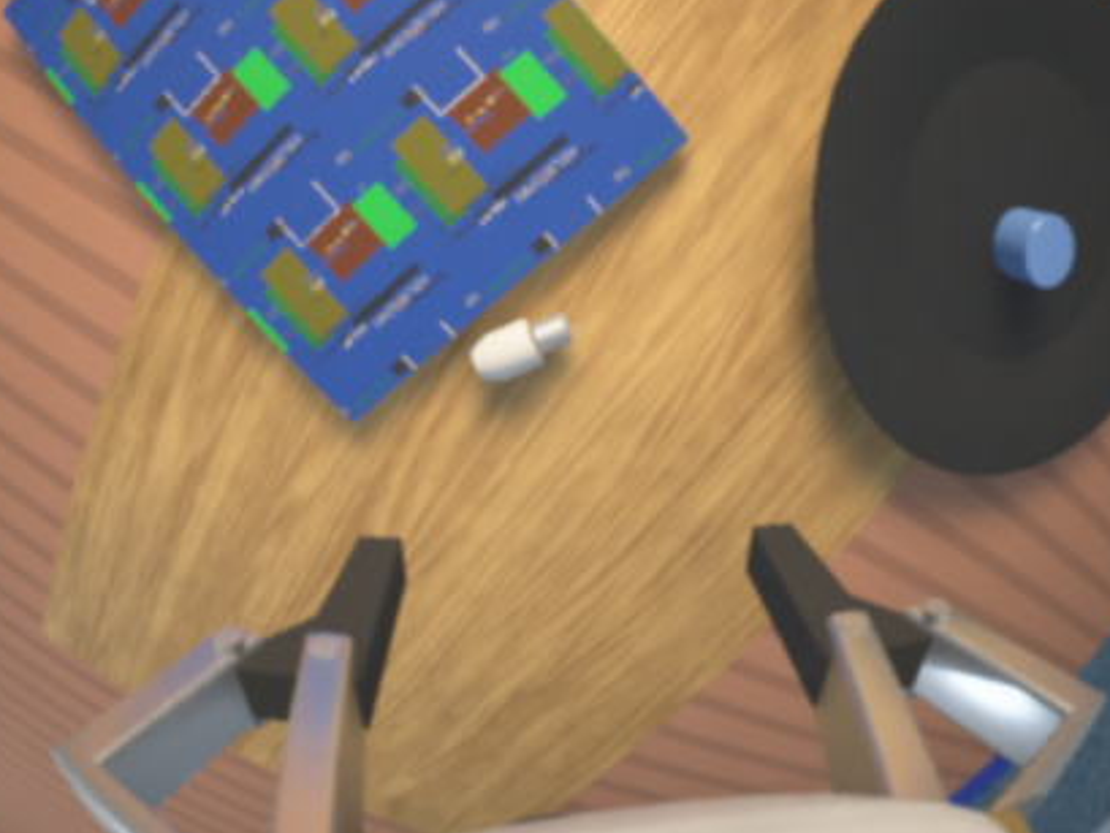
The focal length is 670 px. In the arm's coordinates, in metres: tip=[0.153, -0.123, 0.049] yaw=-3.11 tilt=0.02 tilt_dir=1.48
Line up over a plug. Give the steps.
Plug: pixel (519, 345)
Spot straight below the gripper: (552, 343)
Offset right in the image ≈ -0.012 m
Offset up in the image ≈ 0.004 m
Image right, in the arm's axes = (cos(yaw), sin(yaw)) = (cos(-3.11), sin(-3.11)) = (-1.000, -0.032)
Image up, in the arm's axes = (-sin(yaw), cos(yaw)) = (0.032, -1.000)
Move = offset right × image right + offset up × image up = -0.012 × (-1.000, -0.032) + 0.004 × (0.032, -1.000) = (0.012, -0.004) m
Goal = tip + move = (0.153, -0.123) + (0.012, -0.004) = (0.165, -0.127) m
Length of the move = √(0.012² + (-0.004)²) = 0.013 m
Already lined up (within 0.02 m)? 0.013 < 0.02, so yes
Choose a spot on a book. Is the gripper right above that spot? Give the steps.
Book: pixel (332, 69)
Spot straight below the gripper: (552, 343)
Offset right in the image ≈ -0.073 m
Offset up in the image ≈ 0.101 m
Image right, in the arm's axes = (cos(yaw), sin(yaw)) = (cos(-3.11), sin(-3.11)) = (-1.000, -0.032)
Image up, in the arm's axes = (-sin(yaw), cos(yaw)) = (0.032, -1.000)
Move = offset right × image right + offset up × image up = -0.073 × (-1.000, -0.032) + 0.101 × (0.032, -1.000) = (0.076, -0.099) m
Goal = tip + move = (0.153, -0.123) + (0.076, -0.099) = (0.229, -0.222) m
Length of the move = √(0.076² + (-0.099)²) = 0.125 m
Lined up (within 0.02 m)? 0.125 ≥ 0.02, so no
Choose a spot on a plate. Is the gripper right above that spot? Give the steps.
Plate: pixel (978, 142)
Spot straight below the gripper: (552, 343)
Offset right in the image ≈ 0.173 m
Offset up in the image ≈ 0.083 m
Image right, in the arm's axes = (cos(yaw), sin(yaw)) = (cos(-3.11), sin(-3.11)) = (-1.000, -0.032)
Image up, in the arm's axes = (-sin(yaw), cos(yaw)) = (0.032, -1.000)
Move = offset right × image right + offset up × image up = 0.173 × (-1.000, -0.032) + 0.083 × (0.032, -1.000) = (-0.170, -0.089) m
Goal = tip + move = (0.153, -0.123) + (-0.170, -0.089) = (-0.017, -0.212) m
Length of the move = √((-0.170)² + (-0.089)²) = 0.192 m
Lined up (within 0.02 m)? 0.192 ≥ 0.02, so no
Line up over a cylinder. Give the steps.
Cylinder: pixel (1032, 248)
Spot straight below the gripper: (552, 343)
Offset right in the image ≈ 0.188 m
Offset up in the image ≈ 0.044 m
Image right, in the arm's axes = (cos(yaw), sin(yaw)) = (cos(-3.11), sin(-3.11)) = (-1.000, -0.032)
Image up, in the arm's axes = (-sin(yaw), cos(yaw)) = (0.032, -1.000)
Move = offset right × image right + offset up × image up = 0.188 × (-1.000, -0.032) + 0.044 × (0.032, -1.000) = (-0.187, -0.050) m
Goal = tip + move = (0.153, -0.123) + (-0.187, -0.050) = (-0.034, -0.173) m
Length of the move = √((-0.187)² + (-0.050)²) = 0.194 m
Already lined up (within 0.02 m)? 0.194 ≥ 0.02, so no
